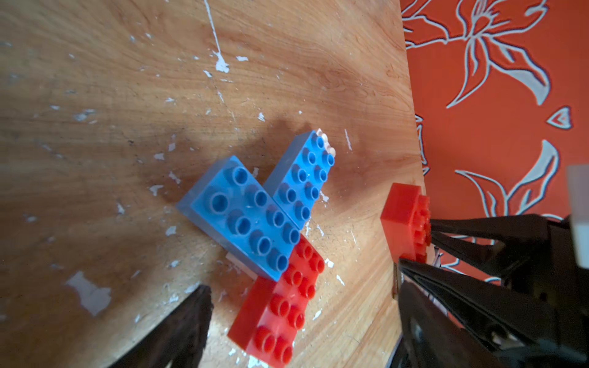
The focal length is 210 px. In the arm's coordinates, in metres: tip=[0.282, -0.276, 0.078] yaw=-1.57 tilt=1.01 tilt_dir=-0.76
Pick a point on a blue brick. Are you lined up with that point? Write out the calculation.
Blue brick: pixel (293, 184)
Where the gripper would land if lowered straight down: (230, 273)
Gap right in the image ≈ 0.018 m
Gap up in the image ≈ 0.052 m
Image right, in the arm's axes = (cos(yaw), sin(yaw)) = (cos(-1.57), sin(-1.57)) = (0.001, -1.000)
Image up, in the arm's axes = (-sin(yaw), cos(yaw)) = (1.000, 0.001)
Move = gap right × image right + gap up × image up = 0.018 × (0.001, -1.000) + 0.052 × (1.000, 0.001) = (0.052, -0.018) m
Target = tip + move = (0.282, -0.276) + (0.052, -0.018) = (0.334, -0.294) m
Length of the move = √(0.052² + (-0.018)²) = 0.055 m
Lined up (within 0.02 m)? 0.055 ≥ 0.02, so no
